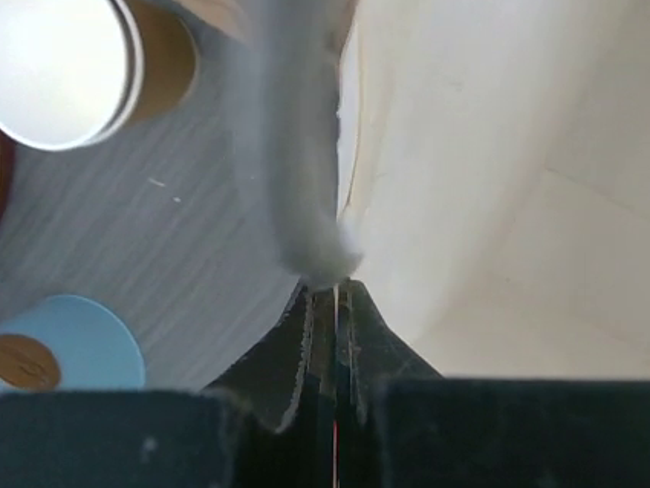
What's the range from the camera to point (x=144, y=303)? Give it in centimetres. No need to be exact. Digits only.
43
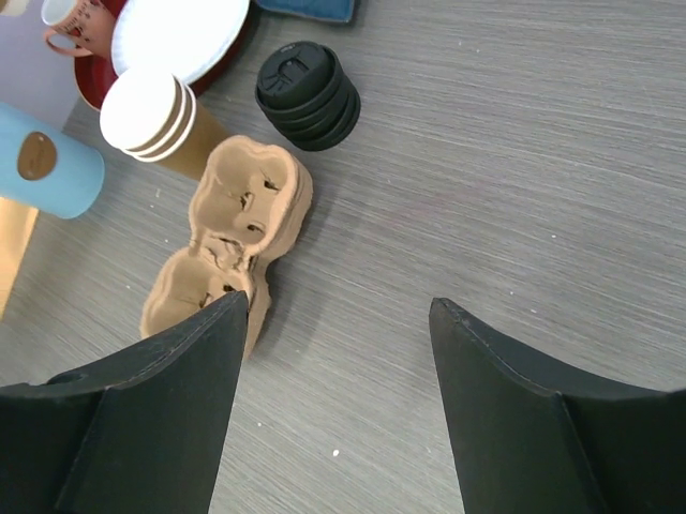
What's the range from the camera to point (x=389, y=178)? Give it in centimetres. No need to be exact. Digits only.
41
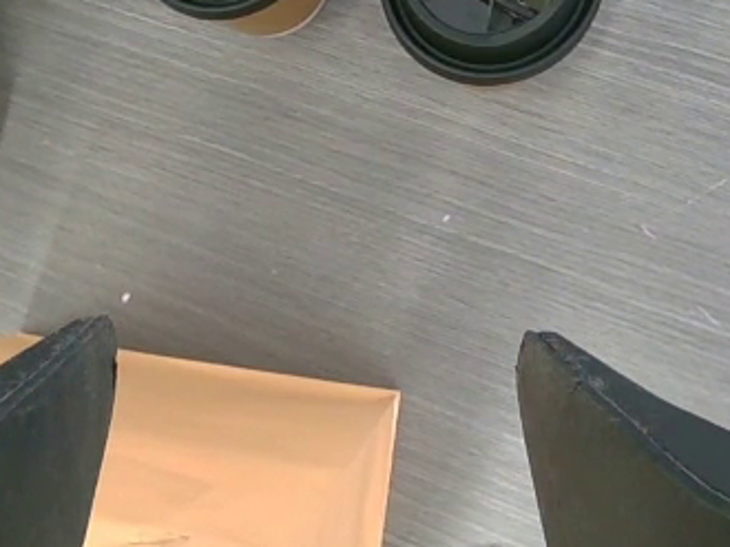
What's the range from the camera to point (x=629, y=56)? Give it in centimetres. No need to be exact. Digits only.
42
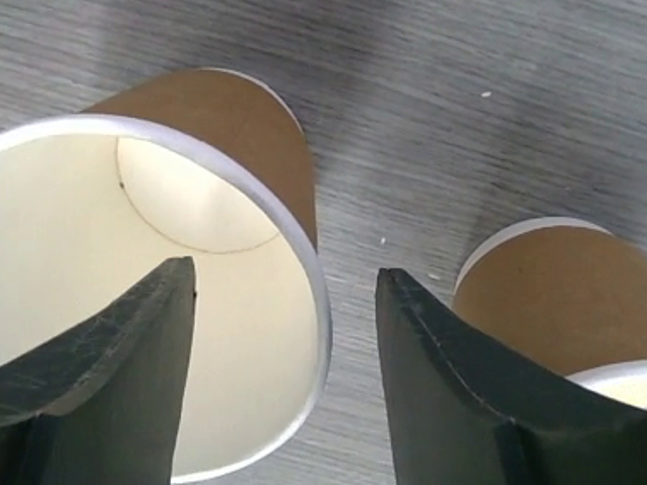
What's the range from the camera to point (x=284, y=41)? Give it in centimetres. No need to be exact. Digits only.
19
